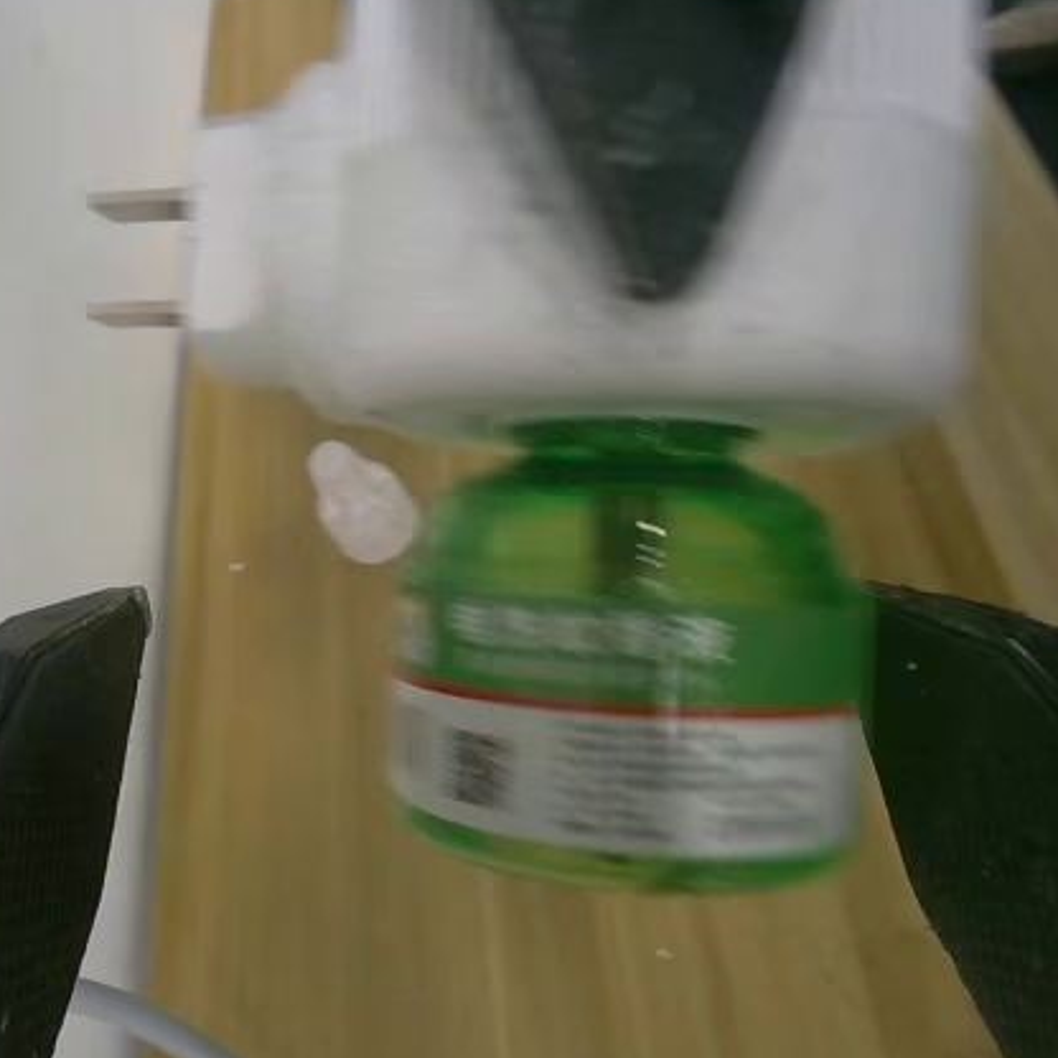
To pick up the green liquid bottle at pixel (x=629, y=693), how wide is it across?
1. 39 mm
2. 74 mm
1. 39 mm
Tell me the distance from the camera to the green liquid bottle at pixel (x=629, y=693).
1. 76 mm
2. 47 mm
1. 76 mm
